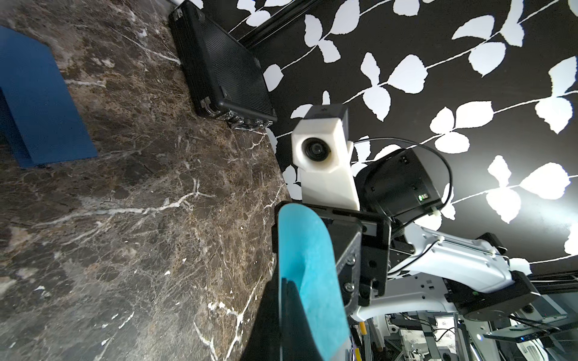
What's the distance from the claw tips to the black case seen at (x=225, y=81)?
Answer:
I'd put it at 41.6 centimeters.
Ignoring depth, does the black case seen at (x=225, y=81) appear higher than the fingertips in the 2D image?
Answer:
Yes.
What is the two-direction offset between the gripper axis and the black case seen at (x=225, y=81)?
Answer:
Move 11.9 centimeters to the left and 6.0 centimeters up.
